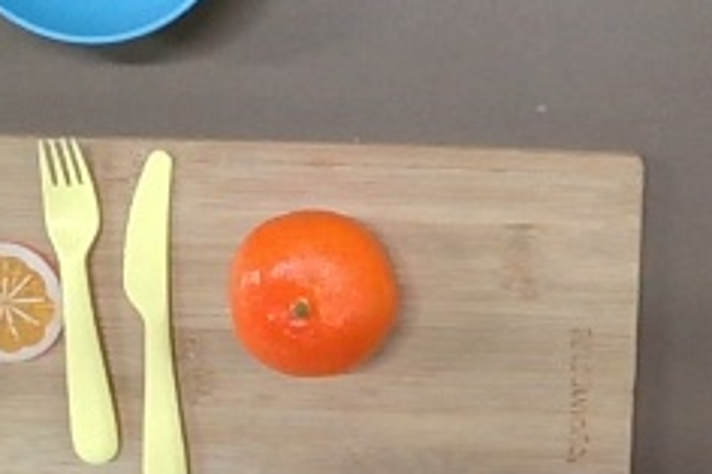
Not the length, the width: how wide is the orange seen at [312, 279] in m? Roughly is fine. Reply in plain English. Approximately 0.07 m.
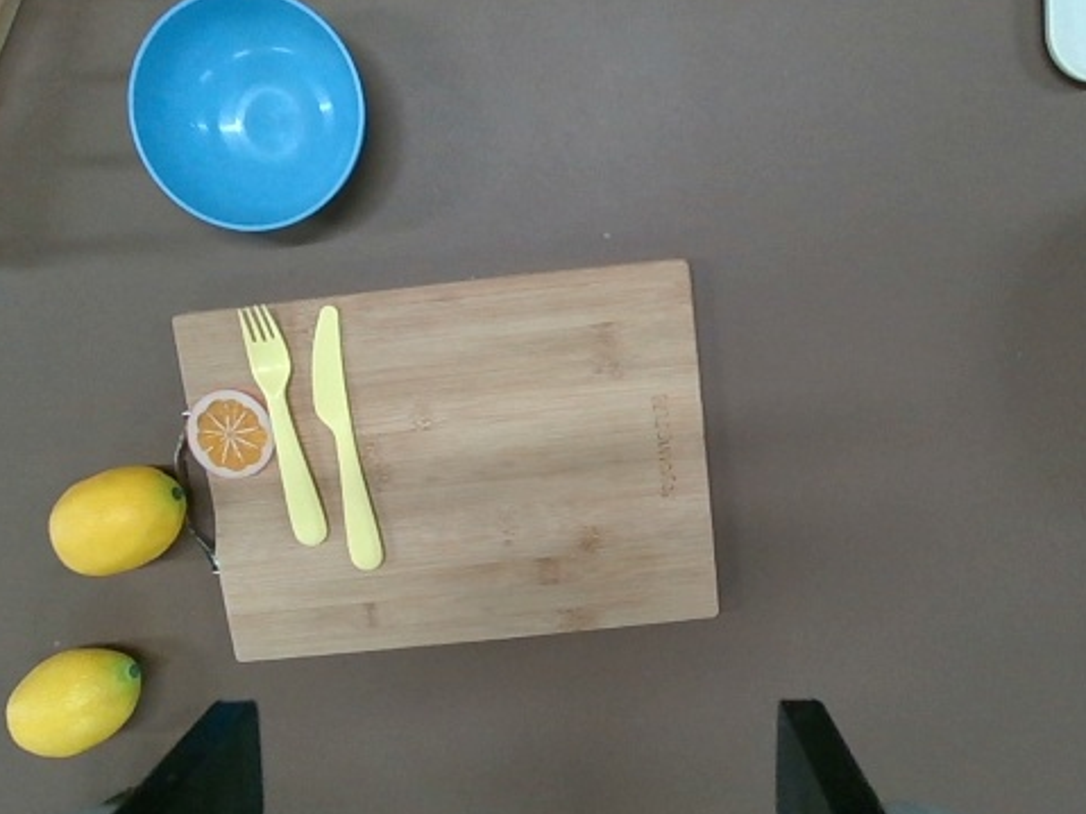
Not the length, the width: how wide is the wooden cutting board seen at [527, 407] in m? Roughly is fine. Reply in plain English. Approximately 0.32 m.
